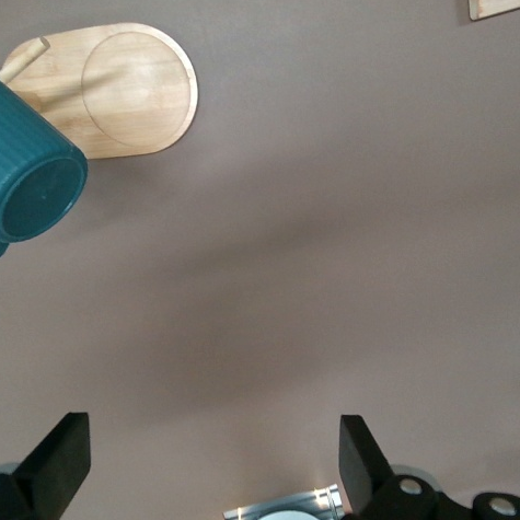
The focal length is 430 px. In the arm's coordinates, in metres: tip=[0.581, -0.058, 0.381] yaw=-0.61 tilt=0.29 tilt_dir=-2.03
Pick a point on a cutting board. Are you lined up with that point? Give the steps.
Cutting board: pixel (114, 87)
Spot straight below the gripper: (219, 197)
Offset right in the picture ≈ -0.110 m
Offset up in the picture ≈ 0.128 m
Picture right, in the arm's axes = (cos(yaw), sin(yaw)) = (cos(-0.61), sin(-0.61)) = (0.820, -0.573)
Picture up, in the arm's axes = (-sin(yaw), cos(yaw)) = (0.573, 0.820)
Move = offset right * picture right + offset up * picture up = -0.110 * (0.820, -0.573) + 0.128 * (0.573, 0.820) = (-0.017, 0.168) m
Goal = tip + move = (0.581, -0.058) + (-0.017, 0.168) = (0.564, 0.110) m
Distance to move = sqrt((-0.017)^2 + 0.168^2) = 0.169 m
Lined up (within 0.02 m)? 0.169 >= 0.02, so no
